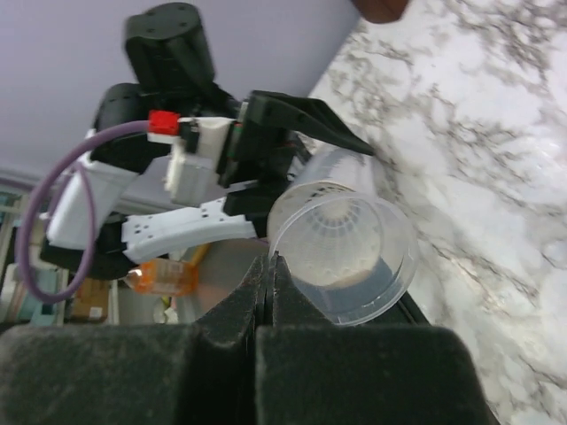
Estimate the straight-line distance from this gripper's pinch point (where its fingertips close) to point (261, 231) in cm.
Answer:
38.6

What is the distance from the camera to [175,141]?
0.247 m

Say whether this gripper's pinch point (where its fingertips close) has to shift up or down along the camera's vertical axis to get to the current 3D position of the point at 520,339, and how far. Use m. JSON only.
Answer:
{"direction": "down", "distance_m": 0.109}

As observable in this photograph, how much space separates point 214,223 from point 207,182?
26.1 centimetres

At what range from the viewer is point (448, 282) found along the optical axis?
0.423 meters

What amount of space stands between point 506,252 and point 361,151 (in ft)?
0.697

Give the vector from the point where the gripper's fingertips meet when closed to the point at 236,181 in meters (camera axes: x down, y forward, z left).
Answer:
(-0.050, 0.178, 0.040)

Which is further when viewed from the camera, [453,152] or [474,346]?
[453,152]

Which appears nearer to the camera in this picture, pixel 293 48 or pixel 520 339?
pixel 520 339

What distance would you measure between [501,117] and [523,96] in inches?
1.15

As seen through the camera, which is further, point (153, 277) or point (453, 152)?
point (153, 277)

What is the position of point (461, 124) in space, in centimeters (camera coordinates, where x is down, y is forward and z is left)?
(-11.8, 45.2, -22.9)

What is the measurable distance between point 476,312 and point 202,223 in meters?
0.374

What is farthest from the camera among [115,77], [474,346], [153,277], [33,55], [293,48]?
[153,277]

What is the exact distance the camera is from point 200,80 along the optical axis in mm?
312

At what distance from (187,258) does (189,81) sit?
0.707 metres

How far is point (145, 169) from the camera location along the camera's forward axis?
1.228ft

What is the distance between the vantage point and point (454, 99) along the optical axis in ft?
1.532

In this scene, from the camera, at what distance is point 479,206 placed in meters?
0.413

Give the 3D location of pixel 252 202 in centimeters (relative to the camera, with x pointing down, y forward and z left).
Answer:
(-1.1, 31.9, 3.1)

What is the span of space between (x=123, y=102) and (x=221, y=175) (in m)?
0.133

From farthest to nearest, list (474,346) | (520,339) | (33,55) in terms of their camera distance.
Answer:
(33,55), (474,346), (520,339)

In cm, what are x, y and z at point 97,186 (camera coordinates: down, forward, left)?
(-3.1, 38.6, 21.0)

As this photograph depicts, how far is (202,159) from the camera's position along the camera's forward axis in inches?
9.93

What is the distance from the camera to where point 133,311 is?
2.256 metres

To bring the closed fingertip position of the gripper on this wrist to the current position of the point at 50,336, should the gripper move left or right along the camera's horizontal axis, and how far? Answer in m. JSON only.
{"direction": "left", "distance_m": 0.017}

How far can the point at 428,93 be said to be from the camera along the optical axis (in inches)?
19.73
